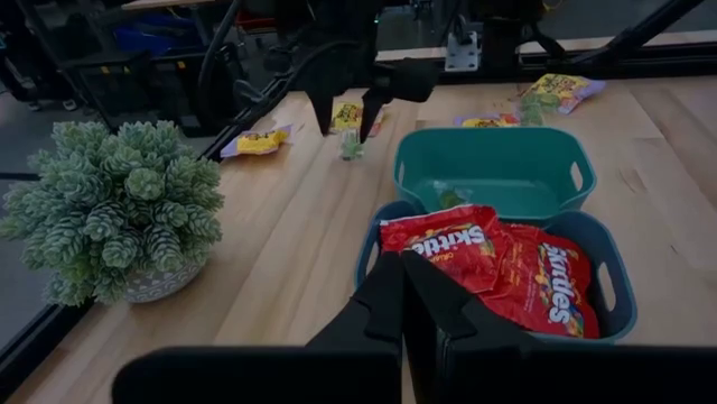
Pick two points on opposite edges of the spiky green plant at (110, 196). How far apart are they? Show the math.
Real span ≈ 12.1 cm
Opposite edges: (110, 133), (112, 300)
Span in pixels = √((112 - 110)² + (300 - 133)²) = 167 px
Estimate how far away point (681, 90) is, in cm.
46.5
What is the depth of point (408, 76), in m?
0.349
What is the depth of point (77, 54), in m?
3.010
